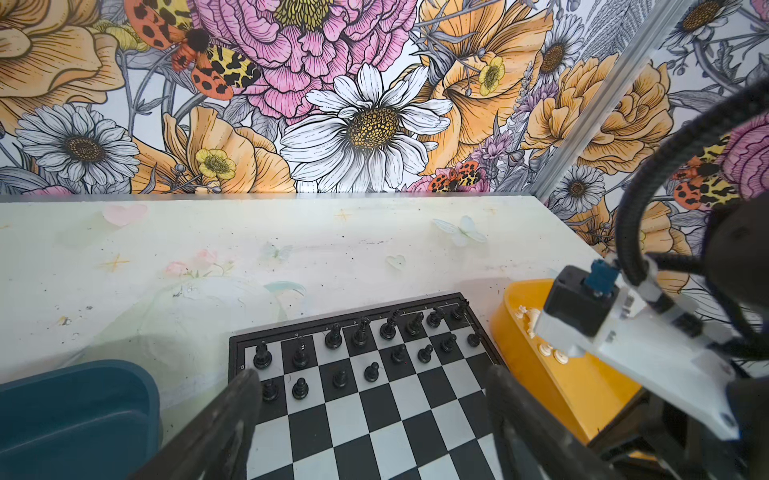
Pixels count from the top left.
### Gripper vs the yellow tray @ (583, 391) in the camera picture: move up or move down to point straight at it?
down

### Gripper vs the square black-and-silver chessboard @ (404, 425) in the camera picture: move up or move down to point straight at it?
down

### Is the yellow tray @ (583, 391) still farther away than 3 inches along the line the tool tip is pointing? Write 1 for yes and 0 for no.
1

